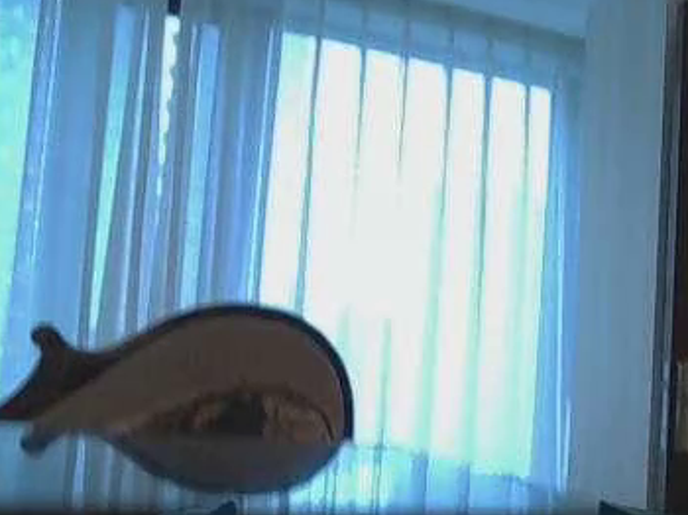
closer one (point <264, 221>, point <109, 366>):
point <109, 366>
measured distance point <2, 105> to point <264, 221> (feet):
2.8
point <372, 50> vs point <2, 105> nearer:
point <2, 105>
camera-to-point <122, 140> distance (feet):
8.3
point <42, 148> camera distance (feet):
8.1
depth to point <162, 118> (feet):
8.5
